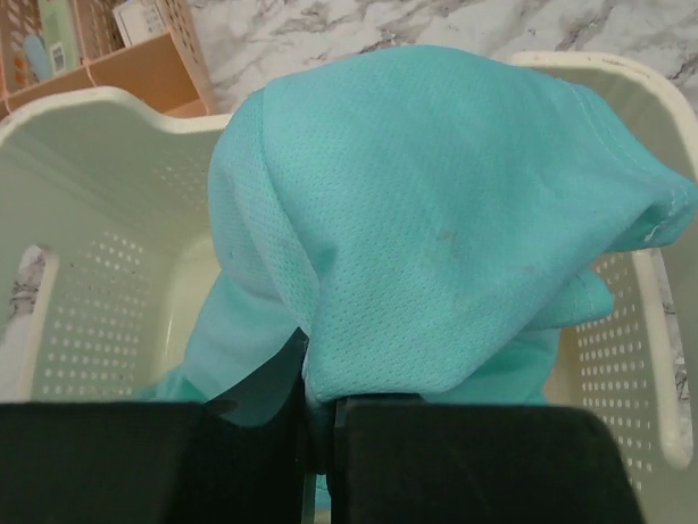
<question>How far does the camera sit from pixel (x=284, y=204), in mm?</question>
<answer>96 mm</answer>
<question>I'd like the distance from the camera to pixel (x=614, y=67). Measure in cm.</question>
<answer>20.4 cm</answer>
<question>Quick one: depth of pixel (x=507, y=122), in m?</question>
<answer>0.119 m</answer>
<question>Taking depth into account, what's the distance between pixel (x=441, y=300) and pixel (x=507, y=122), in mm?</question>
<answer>61 mm</answer>
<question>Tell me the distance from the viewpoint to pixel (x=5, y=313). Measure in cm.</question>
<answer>25.5 cm</answer>
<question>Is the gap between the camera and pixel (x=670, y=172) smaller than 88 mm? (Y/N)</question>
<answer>N</answer>
